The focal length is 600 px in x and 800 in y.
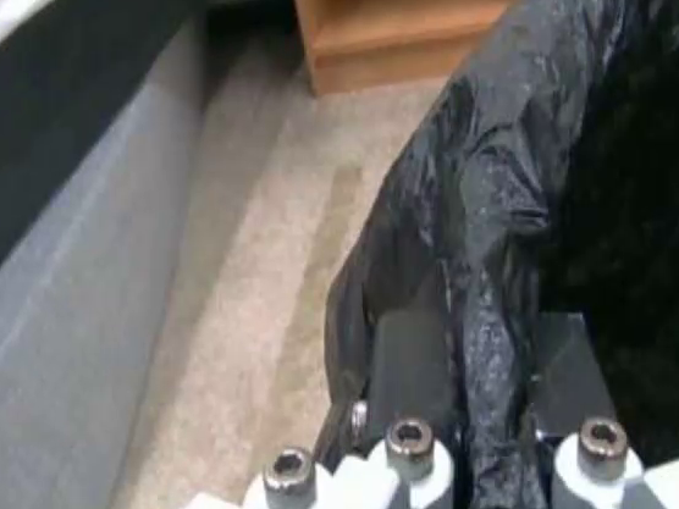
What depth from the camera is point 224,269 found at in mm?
796

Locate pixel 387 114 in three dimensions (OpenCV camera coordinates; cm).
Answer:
(8.0, -16.7, 96.4)

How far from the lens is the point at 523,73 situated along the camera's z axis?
0.127 metres

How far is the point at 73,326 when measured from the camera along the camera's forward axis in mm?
557

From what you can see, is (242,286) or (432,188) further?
(242,286)

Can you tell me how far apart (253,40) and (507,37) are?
1241 mm

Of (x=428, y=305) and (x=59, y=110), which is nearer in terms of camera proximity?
(x=428, y=305)

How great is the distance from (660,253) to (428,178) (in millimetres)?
96

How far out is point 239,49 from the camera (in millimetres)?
1308

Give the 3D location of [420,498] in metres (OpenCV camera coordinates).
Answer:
(0.012, 0.027, 0.086)

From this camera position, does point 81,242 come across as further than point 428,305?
Yes

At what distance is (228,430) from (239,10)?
94.8cm

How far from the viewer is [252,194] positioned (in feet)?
2.955

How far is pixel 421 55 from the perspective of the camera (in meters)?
1.001

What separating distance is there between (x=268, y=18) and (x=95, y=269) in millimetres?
870

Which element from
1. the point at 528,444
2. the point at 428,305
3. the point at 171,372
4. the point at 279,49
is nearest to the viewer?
the point at 528,444

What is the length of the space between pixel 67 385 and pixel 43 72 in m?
0.211

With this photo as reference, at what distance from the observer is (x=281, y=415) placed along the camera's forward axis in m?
0.605

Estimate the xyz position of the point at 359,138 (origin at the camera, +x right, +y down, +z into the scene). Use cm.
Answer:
(3.4, -13.3, 93.7)

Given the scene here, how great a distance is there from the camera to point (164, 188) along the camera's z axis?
0.805m

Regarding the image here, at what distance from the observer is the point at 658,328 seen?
197 mm

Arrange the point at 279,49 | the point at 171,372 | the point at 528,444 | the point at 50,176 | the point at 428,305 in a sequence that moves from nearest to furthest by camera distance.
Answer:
the point at 528,444 → the point at 428,305 → the point at 50,176 → the point at 171,372 → the point at 279,49

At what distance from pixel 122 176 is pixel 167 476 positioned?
248 mm
